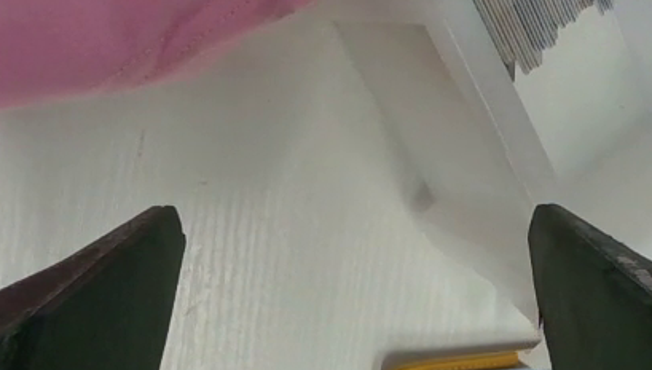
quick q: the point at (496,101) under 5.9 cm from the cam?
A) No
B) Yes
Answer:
A
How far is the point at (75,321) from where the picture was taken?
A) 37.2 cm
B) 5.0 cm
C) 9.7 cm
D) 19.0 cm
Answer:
C
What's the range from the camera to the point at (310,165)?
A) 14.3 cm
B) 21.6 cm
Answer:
B
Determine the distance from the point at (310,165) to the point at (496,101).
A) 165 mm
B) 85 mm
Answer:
B
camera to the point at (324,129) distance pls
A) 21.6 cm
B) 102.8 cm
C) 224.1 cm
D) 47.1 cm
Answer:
A
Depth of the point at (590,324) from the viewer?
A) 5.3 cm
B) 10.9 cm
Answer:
B
